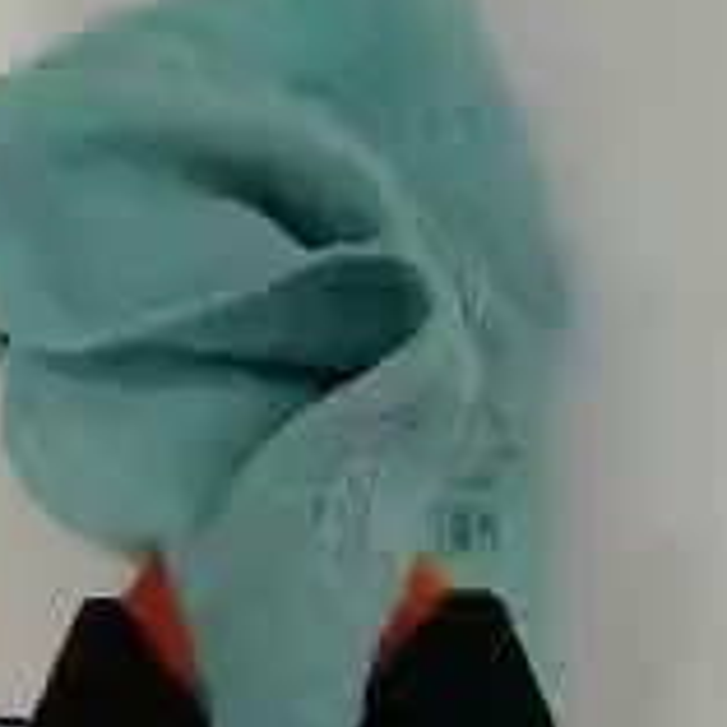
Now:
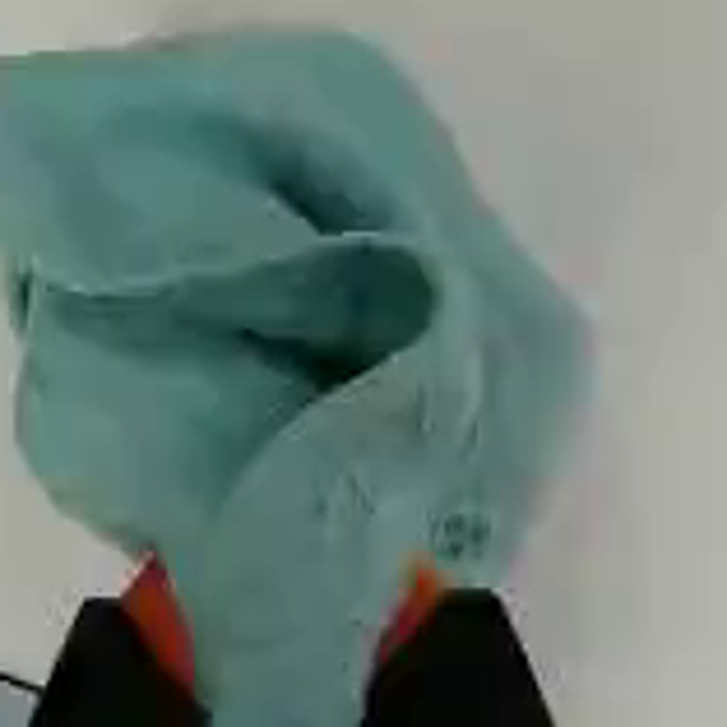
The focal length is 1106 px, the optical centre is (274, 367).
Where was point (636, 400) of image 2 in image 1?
hidden
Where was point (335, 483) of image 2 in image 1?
moved
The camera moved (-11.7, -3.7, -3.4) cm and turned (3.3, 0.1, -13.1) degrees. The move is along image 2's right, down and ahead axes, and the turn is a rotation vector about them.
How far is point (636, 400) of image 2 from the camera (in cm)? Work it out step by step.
Same point in image 1: hidden, so can't triangulate
Depth by eye ≈ 29.6 cm
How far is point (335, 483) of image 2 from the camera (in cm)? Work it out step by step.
Same point in image 1: it moved, so can't triangulate
Depth by eye ≈ 13.5 cm
